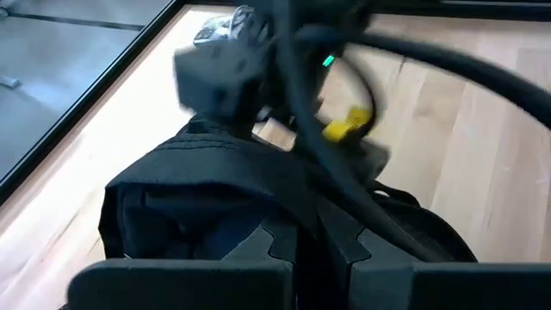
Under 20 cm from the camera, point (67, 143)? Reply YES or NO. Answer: NO.
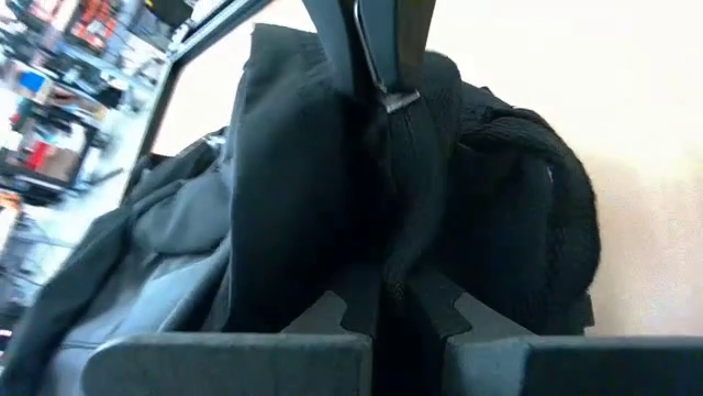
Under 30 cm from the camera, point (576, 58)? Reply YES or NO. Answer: YES.
